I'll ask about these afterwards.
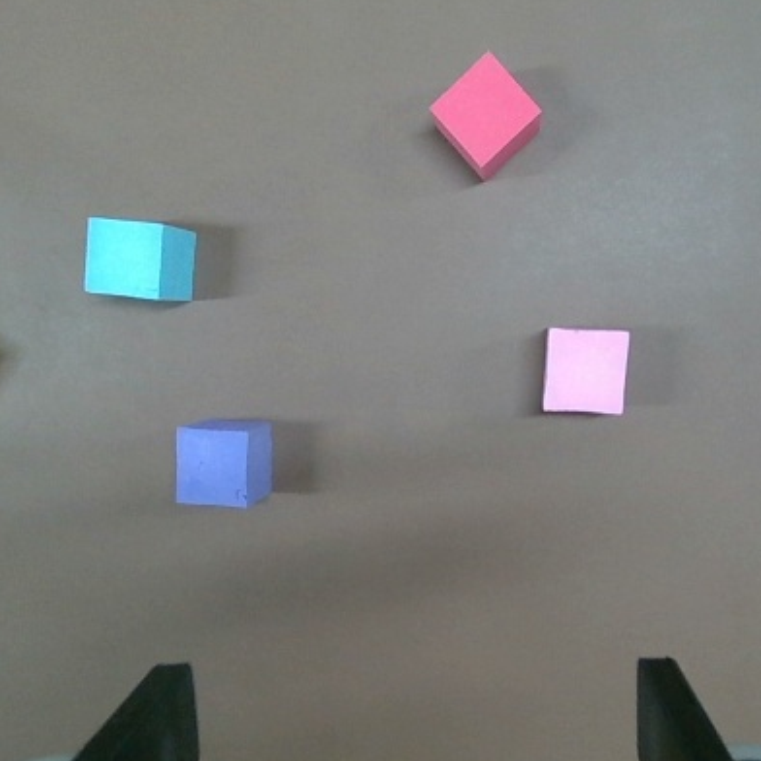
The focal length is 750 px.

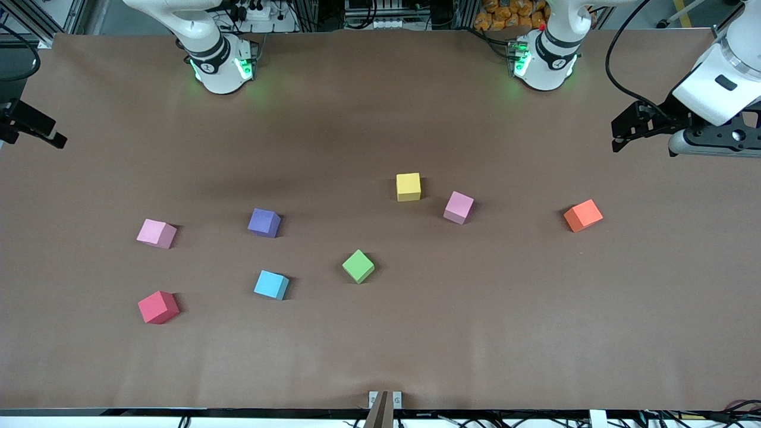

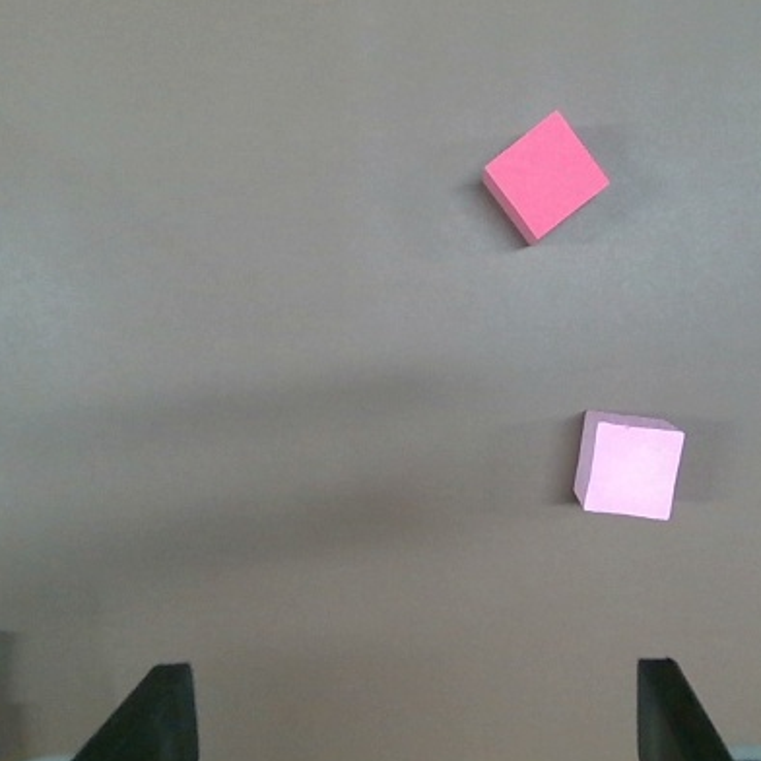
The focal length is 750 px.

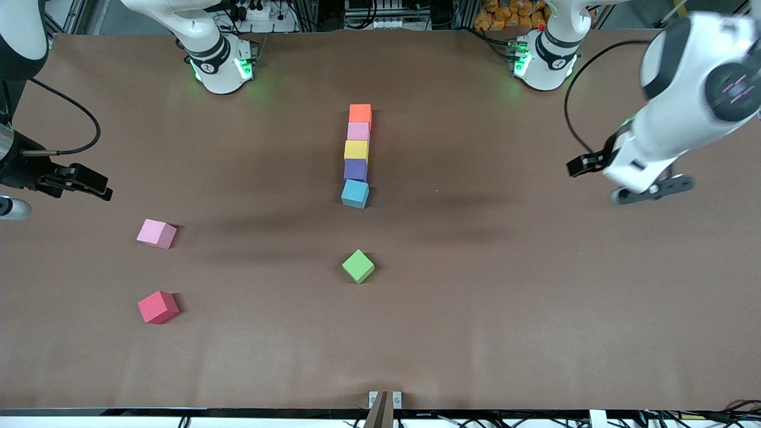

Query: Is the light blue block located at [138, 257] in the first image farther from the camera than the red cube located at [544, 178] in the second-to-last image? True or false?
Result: true
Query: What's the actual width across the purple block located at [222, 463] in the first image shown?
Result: about 0.079 m
